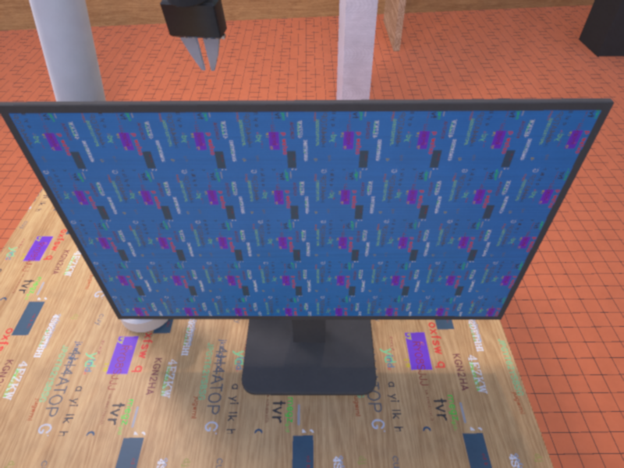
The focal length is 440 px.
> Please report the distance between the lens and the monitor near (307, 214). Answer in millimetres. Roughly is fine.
534 millimeters.
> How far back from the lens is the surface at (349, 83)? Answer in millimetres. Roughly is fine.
2076 millimeters.
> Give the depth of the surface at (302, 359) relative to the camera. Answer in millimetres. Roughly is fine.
741 millimeters.
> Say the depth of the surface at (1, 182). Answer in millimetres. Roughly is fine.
2115 millimeters.
